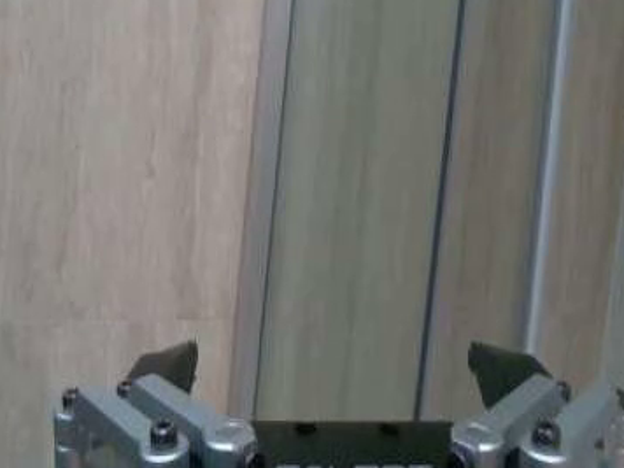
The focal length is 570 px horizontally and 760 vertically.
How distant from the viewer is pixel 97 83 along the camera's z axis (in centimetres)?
73.4

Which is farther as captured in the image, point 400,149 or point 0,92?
point 0,92

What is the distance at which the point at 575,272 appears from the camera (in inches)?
46.65

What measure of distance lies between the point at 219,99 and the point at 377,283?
0.339m

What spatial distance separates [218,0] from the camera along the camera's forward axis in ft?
2.583

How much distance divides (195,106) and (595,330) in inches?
36.08

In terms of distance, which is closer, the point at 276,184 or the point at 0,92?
the point at 0,92

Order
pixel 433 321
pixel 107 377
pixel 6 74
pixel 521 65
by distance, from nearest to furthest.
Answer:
1. pixel 521 65
2. pixel 433 321
3. pixel 6 74
4. pixel 107 377

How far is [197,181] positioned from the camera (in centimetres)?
80.8

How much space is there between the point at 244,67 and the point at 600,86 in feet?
2.498

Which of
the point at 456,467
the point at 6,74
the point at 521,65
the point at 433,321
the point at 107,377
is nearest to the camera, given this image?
the point at 456,467

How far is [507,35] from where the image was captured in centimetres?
48.0

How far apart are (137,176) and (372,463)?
68.6 centimetres

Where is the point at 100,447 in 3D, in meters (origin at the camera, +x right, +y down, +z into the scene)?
(-0.057, 0.043, 0.156)

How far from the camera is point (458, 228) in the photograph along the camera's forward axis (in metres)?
0.511

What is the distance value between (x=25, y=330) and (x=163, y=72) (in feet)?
1.012

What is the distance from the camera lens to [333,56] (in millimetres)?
715

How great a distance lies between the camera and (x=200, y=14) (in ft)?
2.556

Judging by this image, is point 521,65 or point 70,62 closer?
point 521,65

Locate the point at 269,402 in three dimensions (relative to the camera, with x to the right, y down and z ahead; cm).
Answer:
(-6.3, 18.1, 85.1)

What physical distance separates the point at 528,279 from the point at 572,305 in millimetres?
805

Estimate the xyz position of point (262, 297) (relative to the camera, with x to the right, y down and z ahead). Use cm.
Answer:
(-7.2, 6.5, 82.8)

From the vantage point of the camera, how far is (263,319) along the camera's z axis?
83.3 centimetres
